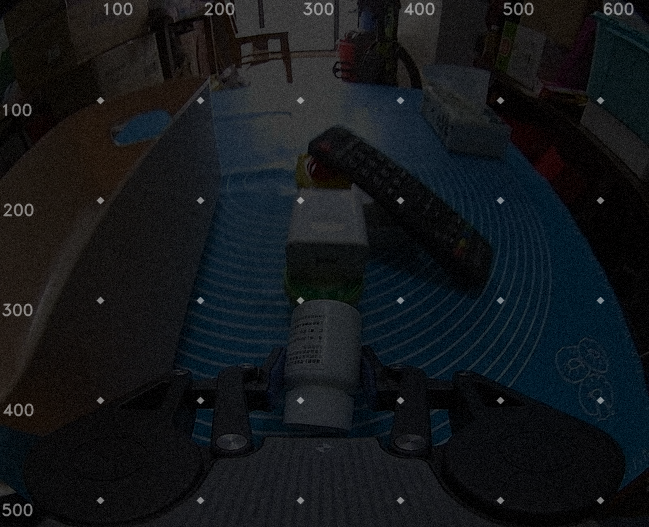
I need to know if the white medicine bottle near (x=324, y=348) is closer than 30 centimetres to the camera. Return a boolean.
True
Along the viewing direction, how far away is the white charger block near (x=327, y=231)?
16.1 centimetres.
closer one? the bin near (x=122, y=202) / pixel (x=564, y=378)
The bin near (x=122, y=202).
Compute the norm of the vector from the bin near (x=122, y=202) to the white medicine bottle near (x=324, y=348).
10.4 centimetres.
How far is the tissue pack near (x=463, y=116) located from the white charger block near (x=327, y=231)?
28.5 centimetres.
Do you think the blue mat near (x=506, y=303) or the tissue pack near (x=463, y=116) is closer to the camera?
The blue mat.
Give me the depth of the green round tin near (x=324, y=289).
17.1 centimetres.
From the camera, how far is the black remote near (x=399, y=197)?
20.3 centimetres.
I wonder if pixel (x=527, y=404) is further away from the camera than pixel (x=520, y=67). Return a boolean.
False
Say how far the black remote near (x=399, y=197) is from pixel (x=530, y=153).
96.6 centimetres.
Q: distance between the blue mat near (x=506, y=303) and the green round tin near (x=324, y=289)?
14.5 centimetres.
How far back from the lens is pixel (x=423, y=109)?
38.7 centimetres.
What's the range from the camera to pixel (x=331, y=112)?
39.6 centimetres.
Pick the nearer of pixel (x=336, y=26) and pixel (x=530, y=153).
Pixel (x=530, y=153).
